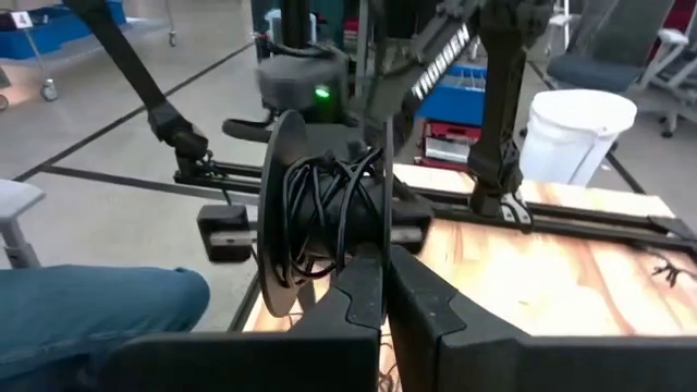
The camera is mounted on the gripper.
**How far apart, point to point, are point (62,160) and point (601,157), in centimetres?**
308.7 centimetres

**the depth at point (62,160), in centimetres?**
219.7 centimetres

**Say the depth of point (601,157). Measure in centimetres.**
171.0 centimetres

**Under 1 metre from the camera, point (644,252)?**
yes

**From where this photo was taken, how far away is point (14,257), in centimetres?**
140.1 centimetres

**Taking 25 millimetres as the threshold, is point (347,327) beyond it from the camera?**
yes

